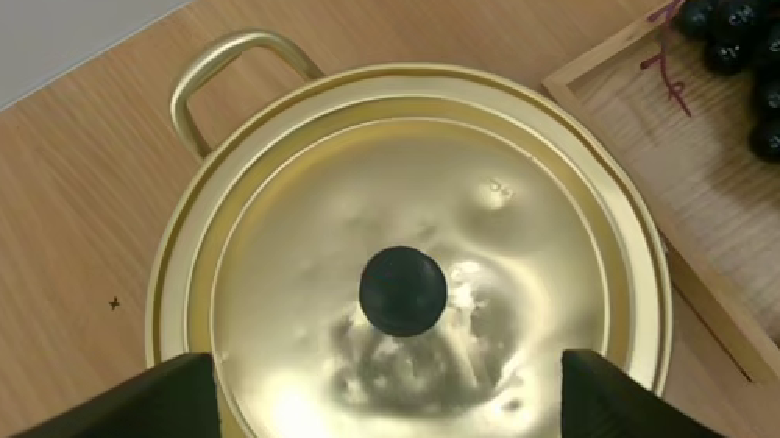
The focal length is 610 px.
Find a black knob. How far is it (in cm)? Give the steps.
Location: (403, 290)
Endpoints: (403, 247), (403, 337)
Apparent size = 337 − 247 = 90 px
True size ≈ 2.7 cm
Depth = focal length × true size / apparent size = 610 × 2.7 / 90 = 18.3 cm
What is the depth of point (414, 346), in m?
0.191
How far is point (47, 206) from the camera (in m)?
0.280
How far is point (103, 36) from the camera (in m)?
0.293
